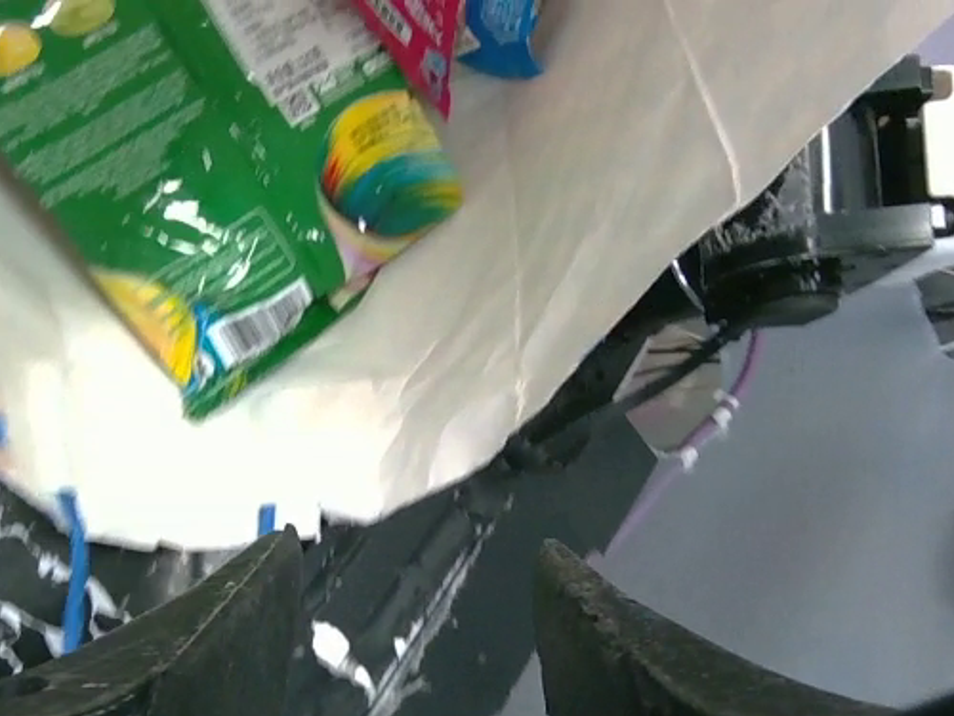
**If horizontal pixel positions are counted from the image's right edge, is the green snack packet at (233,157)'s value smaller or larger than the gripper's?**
Larger.

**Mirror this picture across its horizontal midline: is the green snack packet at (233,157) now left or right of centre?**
Left.

